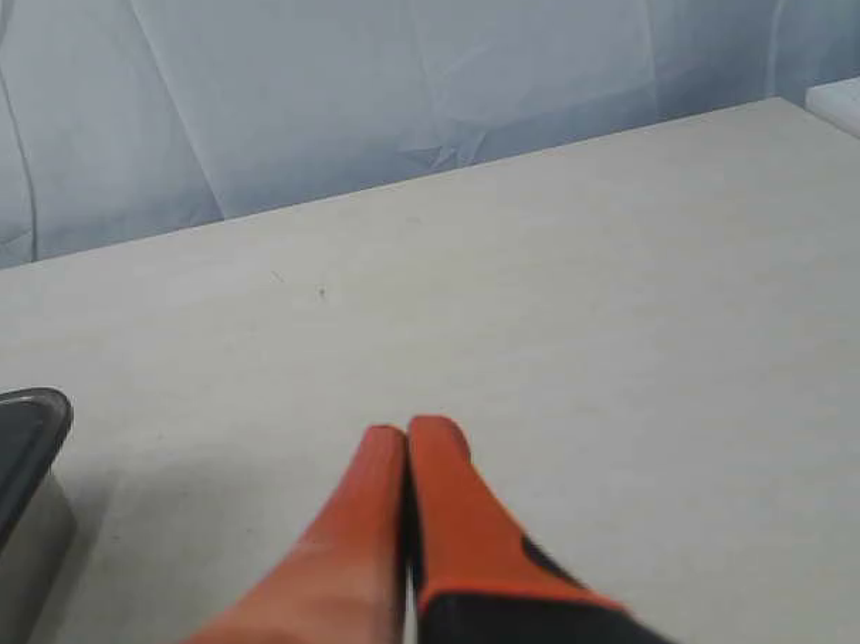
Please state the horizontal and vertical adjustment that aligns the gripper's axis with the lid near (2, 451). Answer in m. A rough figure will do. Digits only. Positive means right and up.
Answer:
-0.18, -0.11
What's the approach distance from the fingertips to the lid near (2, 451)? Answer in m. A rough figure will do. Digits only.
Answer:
0.18
